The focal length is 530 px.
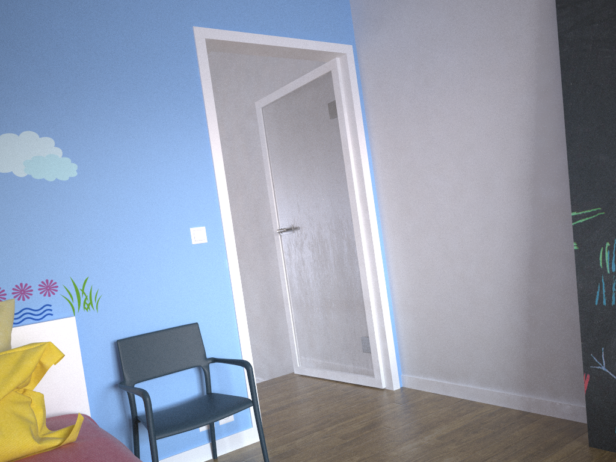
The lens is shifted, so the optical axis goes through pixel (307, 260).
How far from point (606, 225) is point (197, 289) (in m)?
1.80

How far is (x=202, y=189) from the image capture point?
2.66 meters

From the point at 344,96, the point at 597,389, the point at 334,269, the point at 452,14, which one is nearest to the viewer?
the point at 597,389

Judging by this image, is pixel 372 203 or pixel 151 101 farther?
pixel 372 203

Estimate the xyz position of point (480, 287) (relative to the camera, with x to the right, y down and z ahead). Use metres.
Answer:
(0.89, 0.14, 2.75)

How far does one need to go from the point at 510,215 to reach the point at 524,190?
0.14 m

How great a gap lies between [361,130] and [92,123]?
1563mm

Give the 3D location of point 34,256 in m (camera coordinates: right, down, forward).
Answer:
(-1.14, -0.02, 2.22)

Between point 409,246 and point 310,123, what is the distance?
1.09m

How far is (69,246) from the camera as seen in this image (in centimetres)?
230

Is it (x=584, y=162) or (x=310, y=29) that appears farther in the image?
(x=310, y=29)

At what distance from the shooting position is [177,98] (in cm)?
261

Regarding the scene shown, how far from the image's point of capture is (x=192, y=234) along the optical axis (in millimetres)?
2607

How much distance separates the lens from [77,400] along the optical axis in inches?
86.7

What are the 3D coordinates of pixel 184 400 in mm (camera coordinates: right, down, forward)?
(-590, 669, 2543)

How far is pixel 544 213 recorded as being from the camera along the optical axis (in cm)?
241

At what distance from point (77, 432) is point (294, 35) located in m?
2.35

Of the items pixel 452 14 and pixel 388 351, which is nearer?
pixel 452 14

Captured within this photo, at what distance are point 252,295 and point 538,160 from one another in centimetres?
298

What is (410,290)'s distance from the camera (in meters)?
3.17

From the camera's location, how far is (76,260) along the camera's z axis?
7.58ft

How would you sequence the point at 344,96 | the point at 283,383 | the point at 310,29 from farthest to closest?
the point at 283,383
the point at 344,96
the point at 310,29

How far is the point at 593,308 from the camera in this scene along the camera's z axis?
6.91 ft
